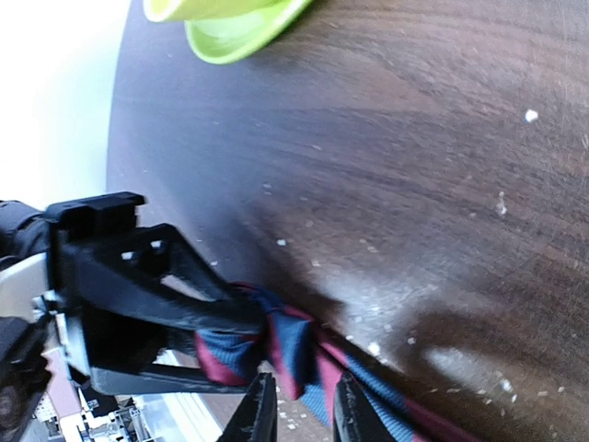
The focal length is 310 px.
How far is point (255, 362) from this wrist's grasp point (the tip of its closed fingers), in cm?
4.1

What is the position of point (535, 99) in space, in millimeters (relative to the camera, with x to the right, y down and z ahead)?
(60, -30, 60)

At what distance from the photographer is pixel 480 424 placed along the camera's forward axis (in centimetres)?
7.3

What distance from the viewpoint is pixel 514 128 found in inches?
2.58

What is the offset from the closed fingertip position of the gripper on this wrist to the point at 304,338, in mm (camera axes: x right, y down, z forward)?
(0, -8, 23)

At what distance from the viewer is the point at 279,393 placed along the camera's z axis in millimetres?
152

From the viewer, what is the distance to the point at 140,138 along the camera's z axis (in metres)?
0.322

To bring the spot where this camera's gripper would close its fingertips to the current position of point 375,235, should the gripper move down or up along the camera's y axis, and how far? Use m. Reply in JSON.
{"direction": "up", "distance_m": 0.049}

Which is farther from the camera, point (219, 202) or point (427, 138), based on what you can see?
point (219, 202)

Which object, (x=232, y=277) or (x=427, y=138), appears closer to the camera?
(x=427, y=138)

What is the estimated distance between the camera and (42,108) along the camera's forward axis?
0.456 metres

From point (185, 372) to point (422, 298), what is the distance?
10.6 cm

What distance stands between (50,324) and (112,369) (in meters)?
0.040

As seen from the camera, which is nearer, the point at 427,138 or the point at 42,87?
the point at 427,138

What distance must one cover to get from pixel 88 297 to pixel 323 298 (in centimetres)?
9.7

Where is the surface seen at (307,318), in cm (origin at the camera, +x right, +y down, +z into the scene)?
(0.3, 4.0, 12.2)

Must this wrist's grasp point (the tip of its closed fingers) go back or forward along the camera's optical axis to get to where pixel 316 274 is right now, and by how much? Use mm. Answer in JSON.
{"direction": "forward", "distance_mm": 33}

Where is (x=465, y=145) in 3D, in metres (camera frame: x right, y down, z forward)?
(0.046, -0.020, 0.077)

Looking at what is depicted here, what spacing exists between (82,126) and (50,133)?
0.248 feet

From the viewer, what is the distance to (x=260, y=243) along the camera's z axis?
152mm

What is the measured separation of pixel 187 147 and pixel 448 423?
222mm

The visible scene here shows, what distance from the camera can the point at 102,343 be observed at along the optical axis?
0.123 meters

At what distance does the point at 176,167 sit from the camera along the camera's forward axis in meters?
0.232

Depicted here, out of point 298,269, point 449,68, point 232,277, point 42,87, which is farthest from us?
point 42,87

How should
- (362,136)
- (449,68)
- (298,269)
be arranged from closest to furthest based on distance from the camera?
(449,68)
(362,136)
(298,269)

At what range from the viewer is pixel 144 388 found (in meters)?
0.118

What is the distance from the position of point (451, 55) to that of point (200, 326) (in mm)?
129
